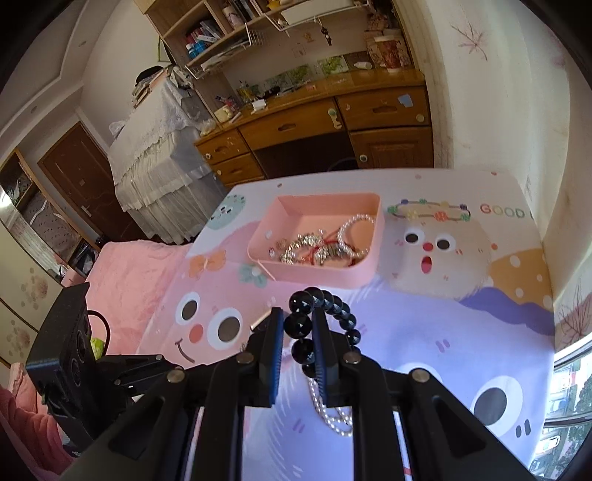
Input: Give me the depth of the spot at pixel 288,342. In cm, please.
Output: Around 26.3 cm
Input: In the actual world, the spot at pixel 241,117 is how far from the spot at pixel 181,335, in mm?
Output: Around 1010 mm
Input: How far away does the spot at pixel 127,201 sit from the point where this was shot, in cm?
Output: Around 174.8 cm
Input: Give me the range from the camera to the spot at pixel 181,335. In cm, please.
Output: Around 34.0 cm
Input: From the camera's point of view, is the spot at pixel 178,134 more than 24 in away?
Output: Yes
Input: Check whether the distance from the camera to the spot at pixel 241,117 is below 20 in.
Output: No
